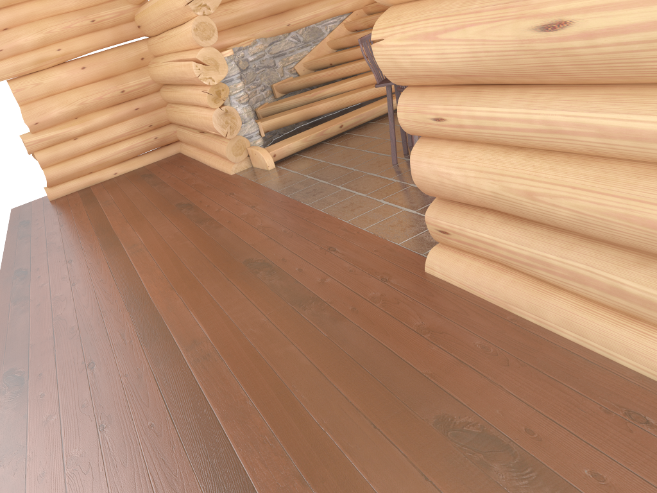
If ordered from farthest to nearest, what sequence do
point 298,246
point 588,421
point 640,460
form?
point 298,246 → point 588,421 → point 640,460

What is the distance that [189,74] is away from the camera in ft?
23.9

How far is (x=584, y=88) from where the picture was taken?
230 cm

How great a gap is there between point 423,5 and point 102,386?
2.94 meters

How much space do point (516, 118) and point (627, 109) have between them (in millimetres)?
549

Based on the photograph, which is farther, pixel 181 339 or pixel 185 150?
pixel 185 150

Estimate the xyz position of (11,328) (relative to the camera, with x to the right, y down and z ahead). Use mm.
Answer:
(-2731, 706, 4907)

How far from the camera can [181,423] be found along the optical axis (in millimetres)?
3022

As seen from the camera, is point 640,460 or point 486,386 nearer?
point 640,460

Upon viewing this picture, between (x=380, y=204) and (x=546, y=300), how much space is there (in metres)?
2.41

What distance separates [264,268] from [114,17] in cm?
676

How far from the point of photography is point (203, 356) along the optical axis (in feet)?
11.7

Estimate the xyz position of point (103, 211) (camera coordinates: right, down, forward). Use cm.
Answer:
(-309, -48, 783)

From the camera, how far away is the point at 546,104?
2.42m

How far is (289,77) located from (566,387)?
24.7ft

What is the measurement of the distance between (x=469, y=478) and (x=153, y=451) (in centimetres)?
159

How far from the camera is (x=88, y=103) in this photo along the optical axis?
9.36 meters

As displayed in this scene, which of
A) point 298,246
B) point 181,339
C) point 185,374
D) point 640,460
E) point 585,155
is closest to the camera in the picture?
point 640,460

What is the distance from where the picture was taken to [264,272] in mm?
4483

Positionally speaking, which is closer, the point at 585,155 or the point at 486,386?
the point at 585,155

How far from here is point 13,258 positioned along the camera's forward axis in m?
6.94

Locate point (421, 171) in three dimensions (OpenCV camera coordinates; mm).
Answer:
(558, -450, 3422)

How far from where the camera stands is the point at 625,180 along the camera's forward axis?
2231 millimetres
